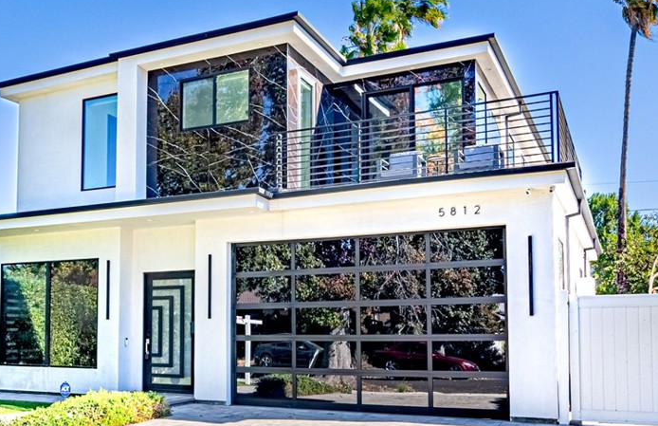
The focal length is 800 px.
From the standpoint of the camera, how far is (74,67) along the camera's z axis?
1637cm

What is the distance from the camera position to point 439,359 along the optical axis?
12956mm

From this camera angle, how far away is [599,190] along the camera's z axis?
4308 cm

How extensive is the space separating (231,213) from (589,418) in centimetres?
672

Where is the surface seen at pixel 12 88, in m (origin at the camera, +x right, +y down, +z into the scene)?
(-6.99, -2.74, 17.10)

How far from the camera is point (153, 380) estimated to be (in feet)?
52.1

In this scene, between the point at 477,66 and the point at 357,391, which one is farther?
the point at 477,66

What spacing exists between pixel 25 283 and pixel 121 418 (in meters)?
6.22

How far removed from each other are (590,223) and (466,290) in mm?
9439

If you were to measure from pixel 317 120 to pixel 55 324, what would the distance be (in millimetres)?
6902

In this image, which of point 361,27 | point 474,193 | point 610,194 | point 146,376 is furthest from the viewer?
point 610,194

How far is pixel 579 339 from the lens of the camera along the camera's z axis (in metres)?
12.4

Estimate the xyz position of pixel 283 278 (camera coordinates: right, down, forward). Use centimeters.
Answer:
(-81, 117, 1431)

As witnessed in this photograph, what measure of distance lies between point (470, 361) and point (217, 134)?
6431 millimetres

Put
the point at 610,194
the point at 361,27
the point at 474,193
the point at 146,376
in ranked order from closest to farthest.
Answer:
the point at 474,193 → the point at 146,376 → the point at 361,27 → the point at 610,194

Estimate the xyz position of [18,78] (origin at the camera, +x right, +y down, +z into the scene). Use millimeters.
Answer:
(-6795, -2943, 16915)

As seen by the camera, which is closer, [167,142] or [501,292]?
[501,292]

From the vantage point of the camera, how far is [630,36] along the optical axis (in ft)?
81.7

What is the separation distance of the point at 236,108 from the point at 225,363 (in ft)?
15.9

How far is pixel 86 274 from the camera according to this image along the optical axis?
16.2m

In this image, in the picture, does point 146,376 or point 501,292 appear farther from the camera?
point 146,376

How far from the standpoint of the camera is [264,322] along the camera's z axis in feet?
47.3

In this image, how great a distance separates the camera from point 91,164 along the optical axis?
16.5m
